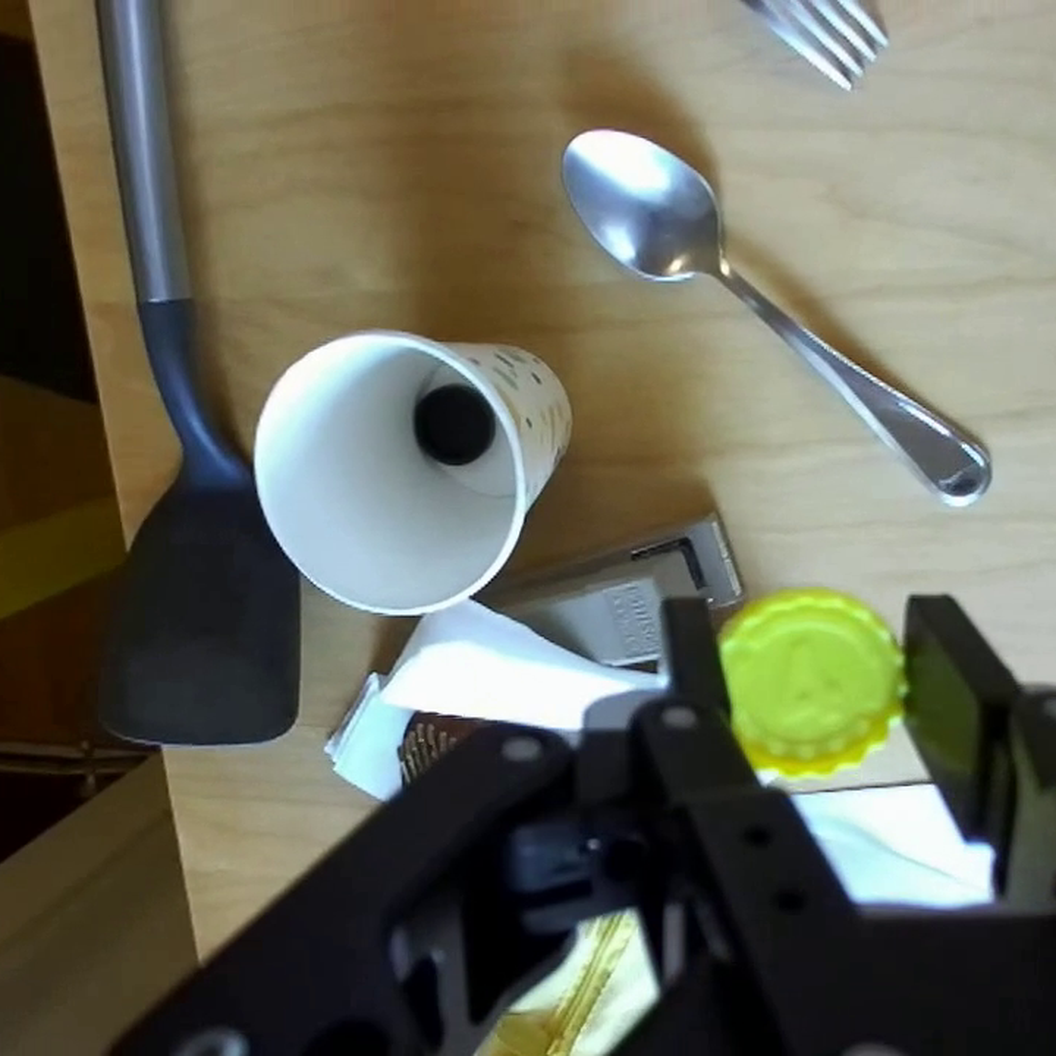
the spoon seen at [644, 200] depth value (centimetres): 38.4
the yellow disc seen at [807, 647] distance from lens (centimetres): 16.6
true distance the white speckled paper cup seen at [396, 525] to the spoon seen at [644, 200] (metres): 0.146
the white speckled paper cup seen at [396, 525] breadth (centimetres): 9.2
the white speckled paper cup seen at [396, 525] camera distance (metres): 0.380
